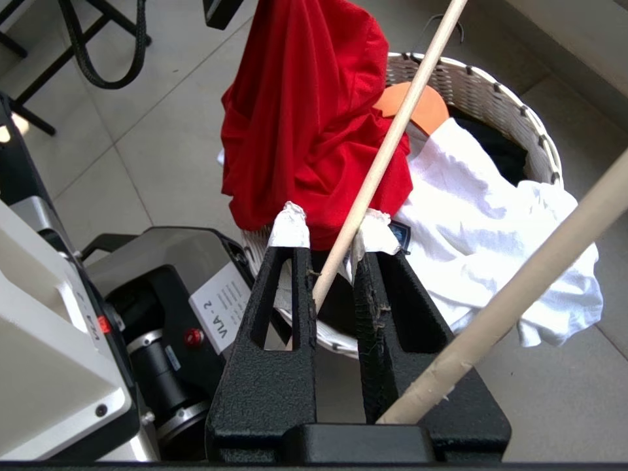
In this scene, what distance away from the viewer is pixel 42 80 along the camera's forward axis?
3.876 feet

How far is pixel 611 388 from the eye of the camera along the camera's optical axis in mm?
676

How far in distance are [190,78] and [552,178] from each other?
98.2 cm

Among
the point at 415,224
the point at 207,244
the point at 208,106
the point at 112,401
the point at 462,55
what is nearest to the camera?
the point at 112,401

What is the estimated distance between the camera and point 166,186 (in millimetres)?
1101

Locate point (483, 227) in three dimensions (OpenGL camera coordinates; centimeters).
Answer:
(16.6, 0.7, -42.9)

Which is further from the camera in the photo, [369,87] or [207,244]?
[207,244]

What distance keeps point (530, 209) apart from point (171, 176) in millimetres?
904

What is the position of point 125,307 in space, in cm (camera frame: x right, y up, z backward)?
(-34.3, -13.2, -76.4)

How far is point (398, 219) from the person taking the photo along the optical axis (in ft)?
1.546

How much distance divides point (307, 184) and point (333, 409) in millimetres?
544

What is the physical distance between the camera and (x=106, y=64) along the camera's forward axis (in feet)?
4.243

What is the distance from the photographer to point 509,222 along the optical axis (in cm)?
42.0

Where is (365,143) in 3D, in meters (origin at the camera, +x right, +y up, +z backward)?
(0.053, 0.097, -0.458)

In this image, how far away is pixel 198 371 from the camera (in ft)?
2.162

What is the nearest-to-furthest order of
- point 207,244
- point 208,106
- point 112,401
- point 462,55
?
1. point 112,401
2. point 207,244
3. point 462,55
4. point 208,106

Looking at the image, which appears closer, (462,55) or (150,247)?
(150,247)

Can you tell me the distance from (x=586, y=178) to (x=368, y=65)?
51.6 cm

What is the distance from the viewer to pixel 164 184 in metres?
1.105

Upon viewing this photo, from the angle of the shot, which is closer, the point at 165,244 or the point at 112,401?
the point at 112,401

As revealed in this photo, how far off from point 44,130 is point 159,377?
994 millimetres

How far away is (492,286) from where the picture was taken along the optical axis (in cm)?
40.5

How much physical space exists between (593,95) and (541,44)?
124 millimetres
